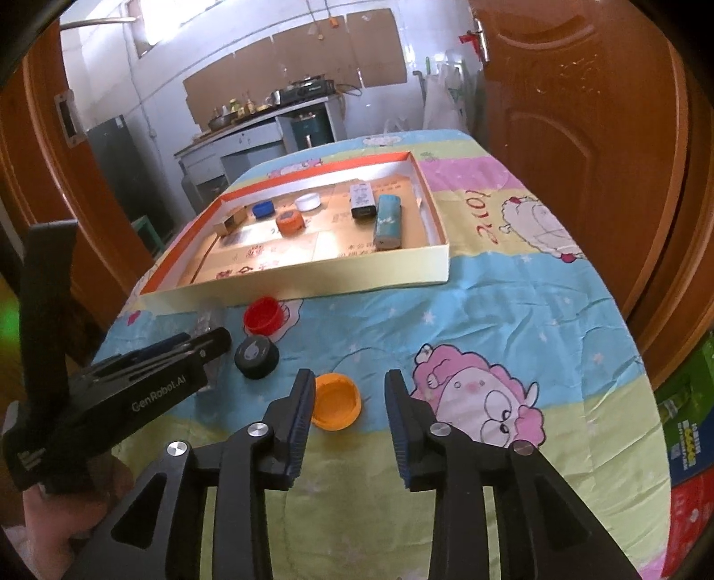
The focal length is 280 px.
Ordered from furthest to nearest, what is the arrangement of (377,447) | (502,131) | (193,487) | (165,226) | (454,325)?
(165,226) → (502,131) → (454,325) → (377,447) → (193,487)

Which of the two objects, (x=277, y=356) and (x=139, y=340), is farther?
(x=139, y=340)

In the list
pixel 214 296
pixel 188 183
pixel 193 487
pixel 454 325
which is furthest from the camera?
pixel 188 183

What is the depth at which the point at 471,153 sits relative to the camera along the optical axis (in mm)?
381

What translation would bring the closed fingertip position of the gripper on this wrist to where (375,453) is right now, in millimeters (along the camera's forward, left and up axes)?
(-7, -11, -36)

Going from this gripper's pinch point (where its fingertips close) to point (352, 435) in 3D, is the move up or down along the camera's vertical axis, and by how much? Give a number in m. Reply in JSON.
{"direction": "down", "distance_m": 0.030}

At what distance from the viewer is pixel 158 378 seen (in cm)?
9.5

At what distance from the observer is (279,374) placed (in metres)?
0.168

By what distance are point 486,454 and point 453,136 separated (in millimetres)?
595

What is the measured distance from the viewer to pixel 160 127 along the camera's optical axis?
5.702ft

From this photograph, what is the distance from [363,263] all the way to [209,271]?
190mm

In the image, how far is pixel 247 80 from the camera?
59.49 inches

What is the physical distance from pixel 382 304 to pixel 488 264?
3.55 inches

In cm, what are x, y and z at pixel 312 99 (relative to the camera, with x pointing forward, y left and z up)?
(125.6, 23.2, 119.1)

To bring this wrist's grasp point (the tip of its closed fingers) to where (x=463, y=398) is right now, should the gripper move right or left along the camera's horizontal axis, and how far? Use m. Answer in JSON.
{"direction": "right", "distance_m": 0.057}

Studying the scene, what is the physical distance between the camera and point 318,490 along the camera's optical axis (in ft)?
0.371

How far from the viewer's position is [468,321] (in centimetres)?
16.4

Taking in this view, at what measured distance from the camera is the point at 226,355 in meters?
0.189

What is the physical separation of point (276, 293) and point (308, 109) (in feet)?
5.624

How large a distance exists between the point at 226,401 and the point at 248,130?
1.807 m

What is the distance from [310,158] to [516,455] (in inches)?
23.49

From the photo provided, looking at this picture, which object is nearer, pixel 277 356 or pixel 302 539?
pixel 302 539

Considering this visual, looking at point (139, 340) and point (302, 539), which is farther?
point (139, 340)

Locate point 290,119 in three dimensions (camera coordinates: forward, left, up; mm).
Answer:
(1455, 401, 1206)

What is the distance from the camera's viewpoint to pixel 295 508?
108 millimetres

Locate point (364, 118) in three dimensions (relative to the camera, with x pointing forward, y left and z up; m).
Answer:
(1.686, -0.088, 1.370)

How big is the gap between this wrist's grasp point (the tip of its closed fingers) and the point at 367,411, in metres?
0.023
